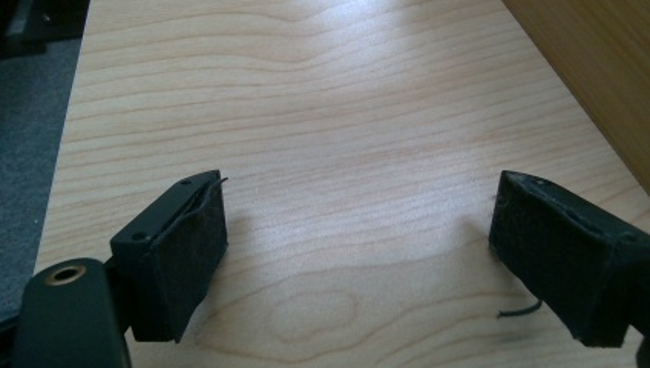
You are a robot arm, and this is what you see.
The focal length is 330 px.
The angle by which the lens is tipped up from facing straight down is 26 degrees.
